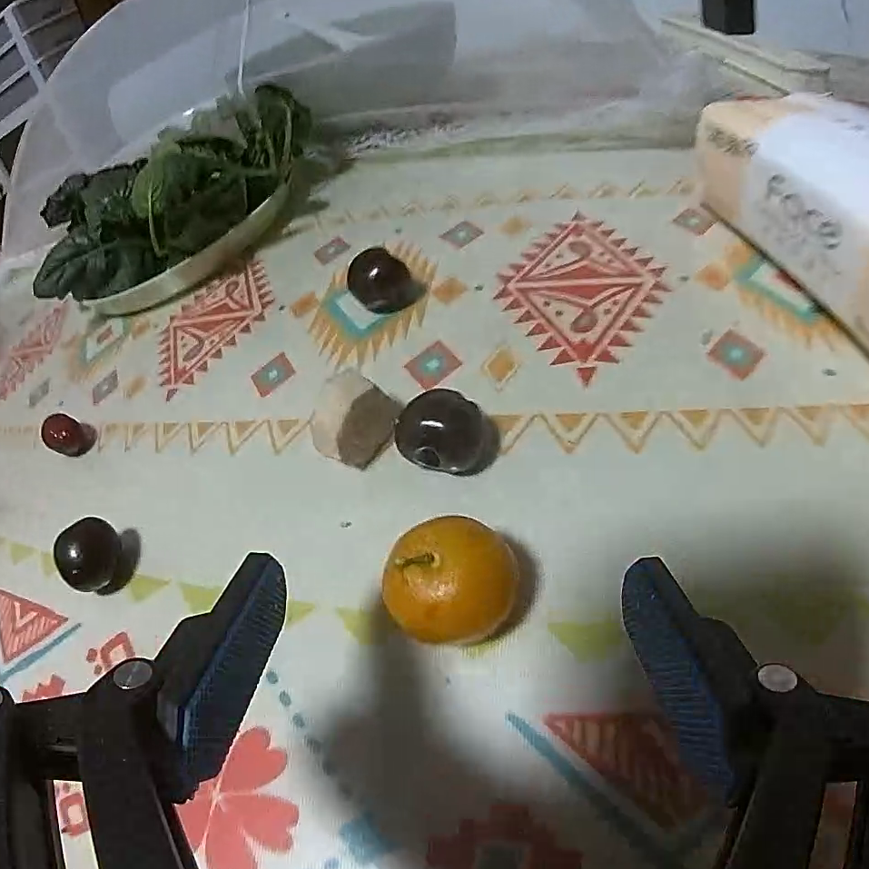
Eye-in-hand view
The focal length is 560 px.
2 cm of clearance, enough for the small orange seen at (452,576)?
no
How far is the small orange seen at (452,576) from me, looking through this camera, in centimeters?
12.5 cm or so.
